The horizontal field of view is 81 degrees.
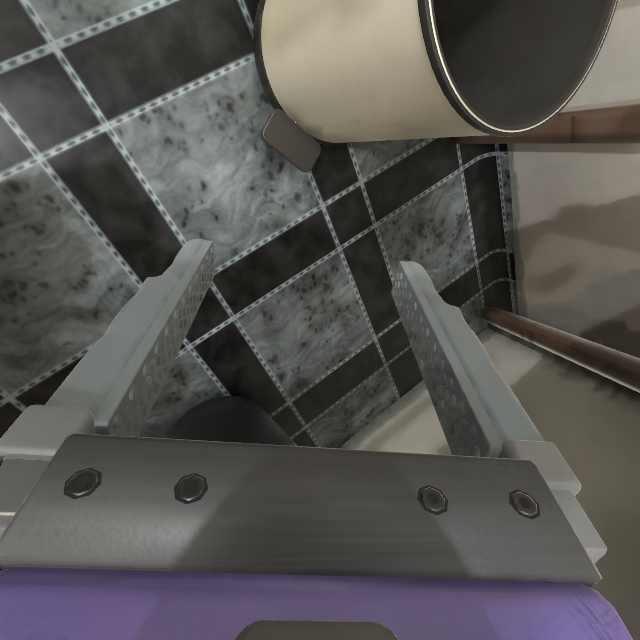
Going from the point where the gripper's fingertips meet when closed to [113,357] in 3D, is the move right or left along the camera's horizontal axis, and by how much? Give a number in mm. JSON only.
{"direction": "left", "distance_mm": 44}

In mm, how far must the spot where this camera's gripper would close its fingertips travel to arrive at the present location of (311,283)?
549

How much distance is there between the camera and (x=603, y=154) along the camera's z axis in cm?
61.9

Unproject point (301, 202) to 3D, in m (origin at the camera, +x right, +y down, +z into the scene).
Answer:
(-0.032, -0.204, 0.645)

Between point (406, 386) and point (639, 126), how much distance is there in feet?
2.20

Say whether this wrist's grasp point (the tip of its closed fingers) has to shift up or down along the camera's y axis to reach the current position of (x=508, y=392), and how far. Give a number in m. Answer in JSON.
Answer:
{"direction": "down", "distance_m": 0.042}

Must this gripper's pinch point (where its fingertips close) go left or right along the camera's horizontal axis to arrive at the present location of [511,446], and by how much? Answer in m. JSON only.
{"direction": "right", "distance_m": 0.048}

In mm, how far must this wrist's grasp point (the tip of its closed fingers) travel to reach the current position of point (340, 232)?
558

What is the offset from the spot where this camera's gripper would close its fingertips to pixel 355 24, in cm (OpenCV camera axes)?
(3.8, -24.6, 17.1)

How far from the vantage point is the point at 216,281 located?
2.044ft

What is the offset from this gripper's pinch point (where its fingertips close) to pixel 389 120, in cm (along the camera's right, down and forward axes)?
(8.2, -19.4, 23.8)

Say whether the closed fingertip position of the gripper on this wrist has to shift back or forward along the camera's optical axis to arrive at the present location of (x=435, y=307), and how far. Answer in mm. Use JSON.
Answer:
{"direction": "back", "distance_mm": 36}

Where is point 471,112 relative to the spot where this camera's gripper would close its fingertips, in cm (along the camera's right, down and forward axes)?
(13.7, -15.7, 15.5)

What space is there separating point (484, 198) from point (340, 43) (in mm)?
604

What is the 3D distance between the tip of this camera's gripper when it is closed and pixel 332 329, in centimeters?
61.5

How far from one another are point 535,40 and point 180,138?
1.502 ft

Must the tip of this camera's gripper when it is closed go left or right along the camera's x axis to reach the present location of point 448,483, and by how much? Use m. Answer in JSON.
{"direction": "right", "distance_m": 0.027}

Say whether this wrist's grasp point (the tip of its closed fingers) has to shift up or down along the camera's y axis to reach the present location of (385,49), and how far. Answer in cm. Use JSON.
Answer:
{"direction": "up", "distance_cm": 21.3}

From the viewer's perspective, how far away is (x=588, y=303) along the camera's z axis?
811mm

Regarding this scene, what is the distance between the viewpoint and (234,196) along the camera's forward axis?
58.8 cm
